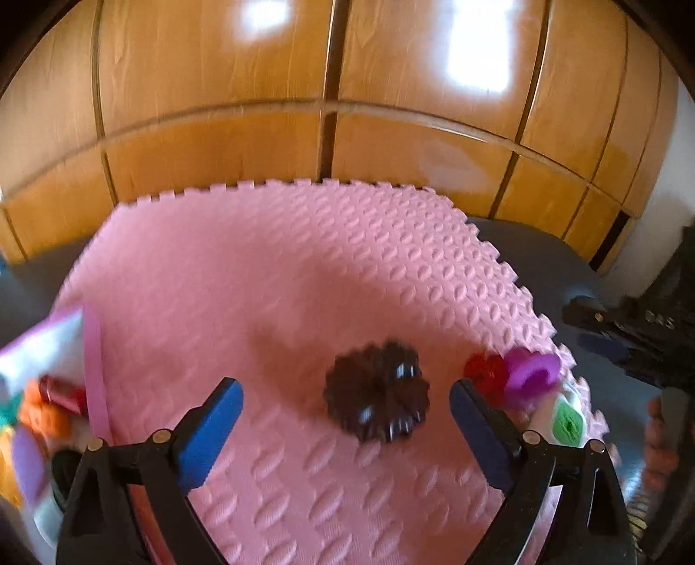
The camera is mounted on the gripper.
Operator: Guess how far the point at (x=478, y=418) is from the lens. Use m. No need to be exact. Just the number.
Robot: 0.08
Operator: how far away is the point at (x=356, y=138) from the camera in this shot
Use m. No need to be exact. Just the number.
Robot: 0.36
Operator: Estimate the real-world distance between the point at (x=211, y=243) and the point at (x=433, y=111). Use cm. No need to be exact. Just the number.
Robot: 39
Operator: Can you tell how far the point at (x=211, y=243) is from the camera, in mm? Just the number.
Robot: 262
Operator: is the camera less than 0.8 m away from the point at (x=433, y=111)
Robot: yep
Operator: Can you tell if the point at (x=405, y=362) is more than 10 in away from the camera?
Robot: nope
